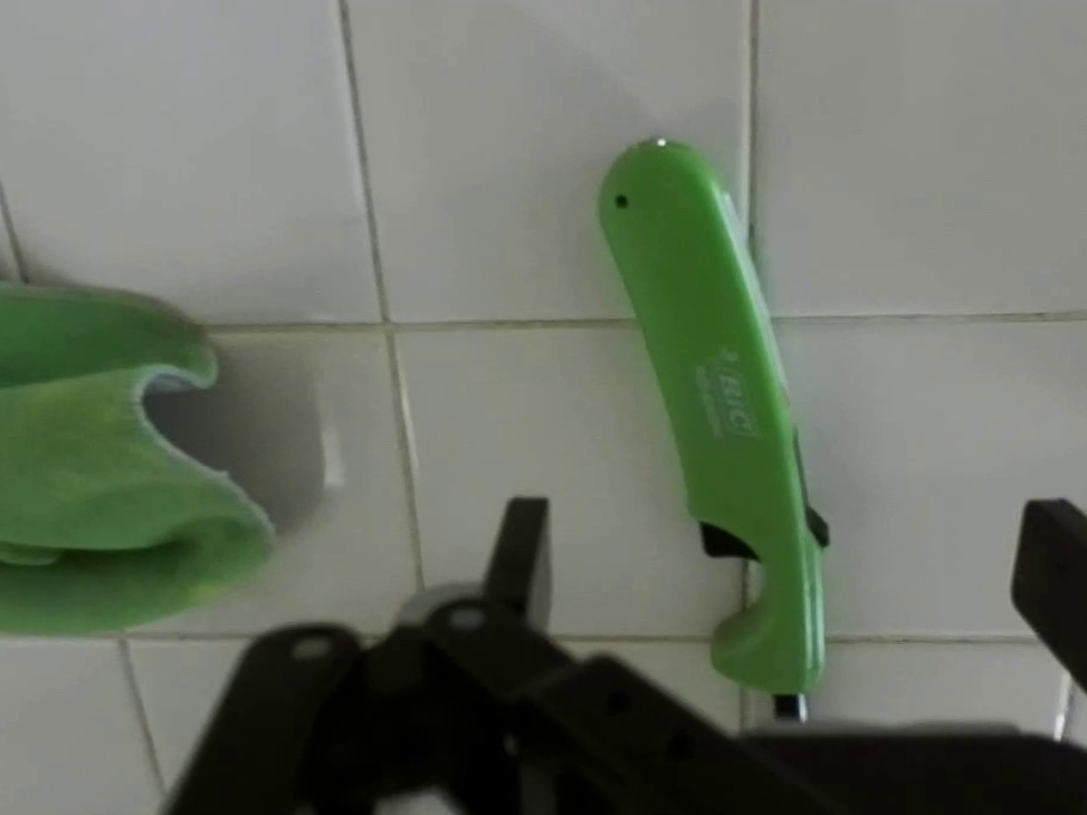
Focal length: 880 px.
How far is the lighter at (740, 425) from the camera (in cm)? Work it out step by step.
True span ≈ 3.5 cm
Edge pixels: (674, 443), (790, 413)
Span in pixels = √((790 - 674)² + (443 - 413)²) = 120 px
Distance = focal length · true span / span in pixels = 880 · 3.5 / 120 = 25.7 cm
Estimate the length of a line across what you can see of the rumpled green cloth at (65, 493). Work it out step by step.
True span ≈ 11.1 cm
Edge pixels: (65, 287), (65, 635)
Span in pixels = 635 - 287 = 348 px
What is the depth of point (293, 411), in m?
0.28
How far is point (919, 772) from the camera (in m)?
0.09
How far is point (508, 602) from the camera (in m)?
0.12
